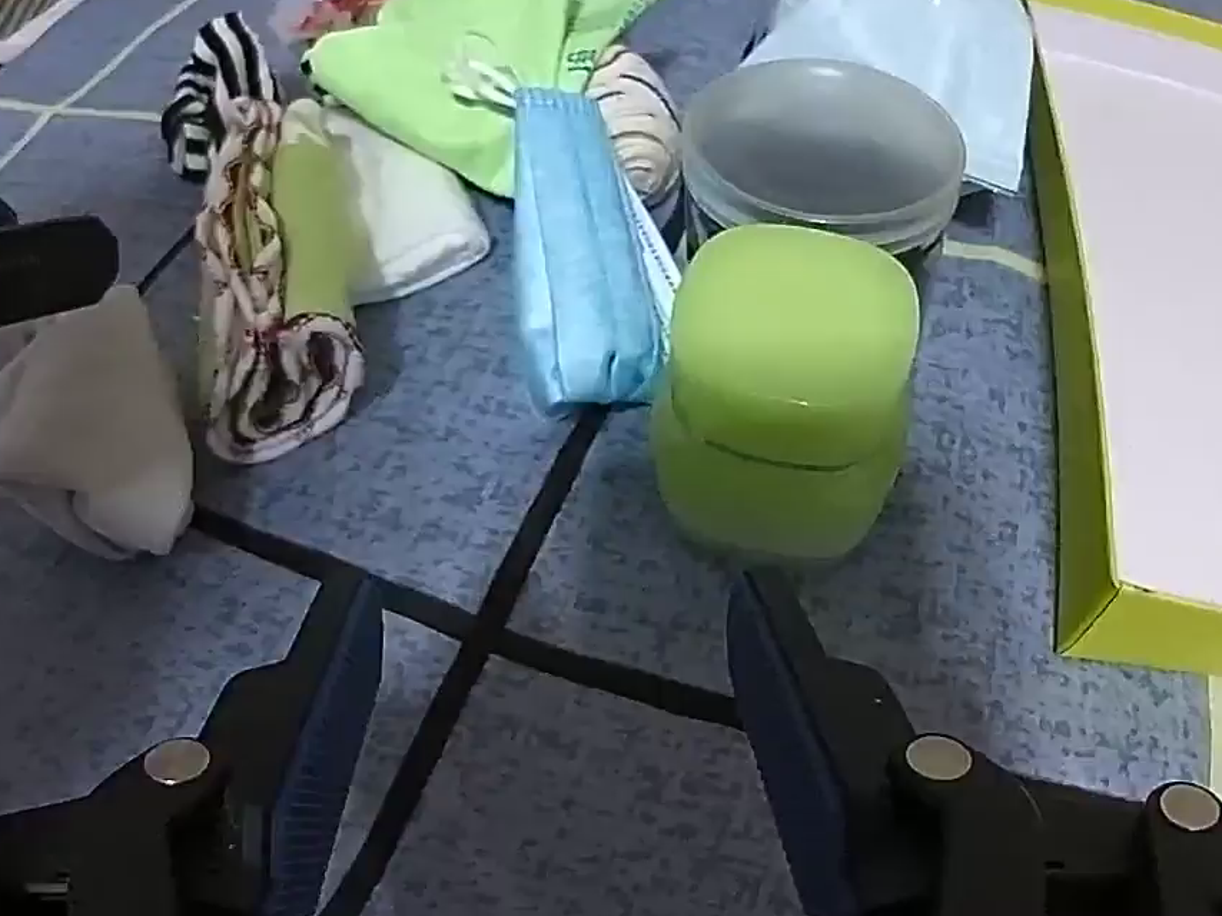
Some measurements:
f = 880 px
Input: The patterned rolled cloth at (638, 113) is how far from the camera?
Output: Estimated at 24.9 cm.
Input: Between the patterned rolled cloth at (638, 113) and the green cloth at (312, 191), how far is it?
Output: Around 9.6 cm, point to point.
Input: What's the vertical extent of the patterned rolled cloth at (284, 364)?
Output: Its top is 4.6 cm up.
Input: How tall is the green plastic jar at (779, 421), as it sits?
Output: It stands 5.8 cm high.
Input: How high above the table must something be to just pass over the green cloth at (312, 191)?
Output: It reaches 4.0 cm.
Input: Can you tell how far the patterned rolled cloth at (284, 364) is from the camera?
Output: The depth is 20.7 cm.
